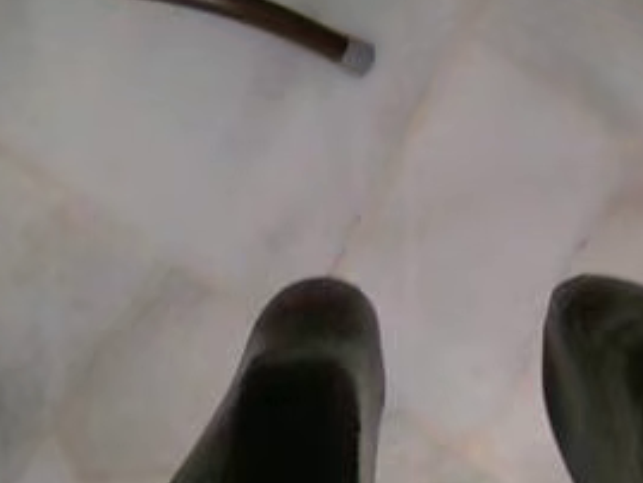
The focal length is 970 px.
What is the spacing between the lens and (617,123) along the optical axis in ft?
2.301

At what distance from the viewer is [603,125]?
0.701m

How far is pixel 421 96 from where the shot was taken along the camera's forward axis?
0.714m

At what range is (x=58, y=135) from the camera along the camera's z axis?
2.365 ft

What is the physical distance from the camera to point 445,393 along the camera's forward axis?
2.185 feet

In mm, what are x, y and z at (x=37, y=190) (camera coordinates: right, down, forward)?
(-207, -37, 712)

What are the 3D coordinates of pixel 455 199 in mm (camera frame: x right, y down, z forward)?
(97, -29, 694)

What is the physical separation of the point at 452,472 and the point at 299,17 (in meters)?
0.330

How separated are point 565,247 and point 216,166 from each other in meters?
0.259

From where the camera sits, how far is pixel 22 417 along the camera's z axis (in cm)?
67.8

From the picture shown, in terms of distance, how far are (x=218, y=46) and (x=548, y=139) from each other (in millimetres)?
256

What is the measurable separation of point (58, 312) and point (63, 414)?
0.072m

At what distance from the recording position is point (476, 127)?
0.706m

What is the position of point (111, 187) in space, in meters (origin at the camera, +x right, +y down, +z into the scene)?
(-0.153, -0.038, 0.709)

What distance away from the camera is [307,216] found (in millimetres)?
697

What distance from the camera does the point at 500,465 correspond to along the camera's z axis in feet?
2.144

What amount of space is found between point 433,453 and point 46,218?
324mm

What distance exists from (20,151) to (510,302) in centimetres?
37.4
